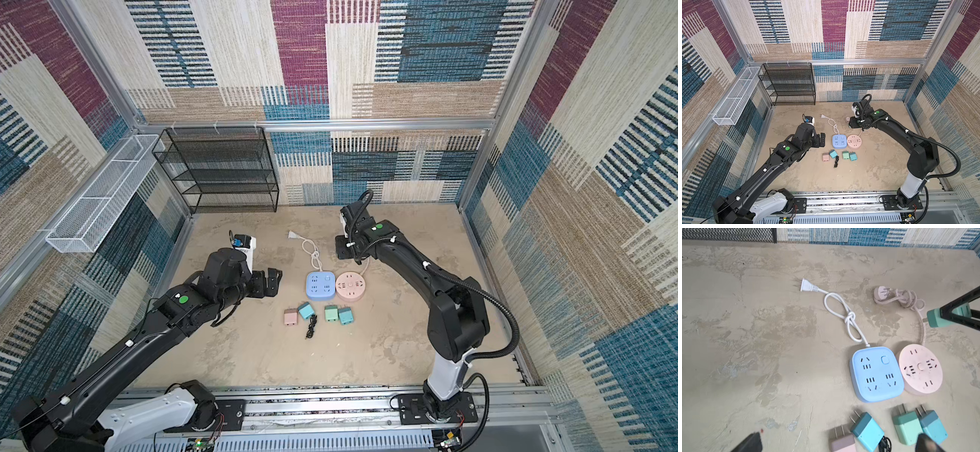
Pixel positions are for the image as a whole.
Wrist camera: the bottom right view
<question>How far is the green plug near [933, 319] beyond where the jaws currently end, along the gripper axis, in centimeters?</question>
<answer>To be level with the green plug near [933, 319], the gripper must still advance 17.0 centimeters.</answer>
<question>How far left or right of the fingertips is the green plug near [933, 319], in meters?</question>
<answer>To be in line with the green plug near [933, 319], the fingertips should slide 0.149 meters to the right.</answer>
